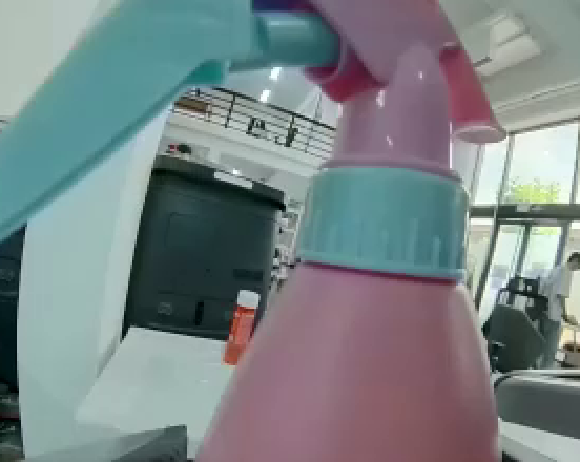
The distance between the lens and the surface at (555,26) is 3.76 m.
The difference in camera distance, the surface at (570,120) minus the surface at (223,267), is 3.28 m.
The camera is separated from the surface at (282,160) by 6.44 m.
Of the pair the surface at (547,248) and the surface at (196,299), the one farther out is the surface at (547,248).
The surface at (566,116) sits 4.33 m from the camera.
The segment joining the surface at (223,267) and the surface at (547,248) has a length of 5.70 m.
The estimated distance from the surface at (566,116) to the surface at (196,299) is 6.48 m.
A straight line from the surface at (570,120) to the surface at (555,26) would be 1.66 m long.
